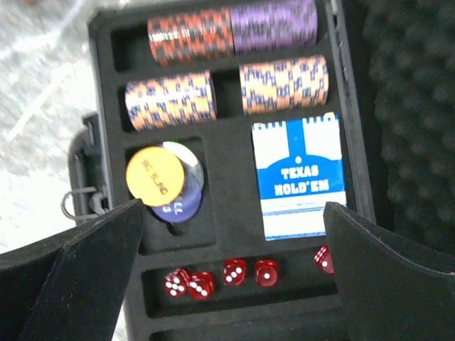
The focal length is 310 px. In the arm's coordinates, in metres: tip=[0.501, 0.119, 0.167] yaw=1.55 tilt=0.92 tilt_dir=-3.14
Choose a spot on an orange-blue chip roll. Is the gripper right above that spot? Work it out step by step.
Orange-blue chip roll: pixel (168, 101)
Spot straight below the gripper: (242, 197)
Error right in the image ≈ -0.058 m
Error up in the image ≈ 0.076 m
Image right, in the arm's axes = (cos(yaw), sin(yaw)) = (cos(1.55), sin(1.55)) = (0.021, 1.000)
Image up, in the arm's axes = (-sin(yaw), cos(yaw)) = (-1.000, 0.021)
Move = error right * image right + error up * image up = -0.058 * (0.021, 1.000) + 0.076 * (-1.000, 0.021) = (-0.077, -0.056) m
Goal = tip + move = (0.501, 0.119) + (-0.077, -0.056) = (0.424, 0.063) m
Distance to move = sqrt((-0.077)^2 + (-0.056)^2) = 0.095 m
Lined up (within 0.02 m)? 0.095 >= 0.02, so no
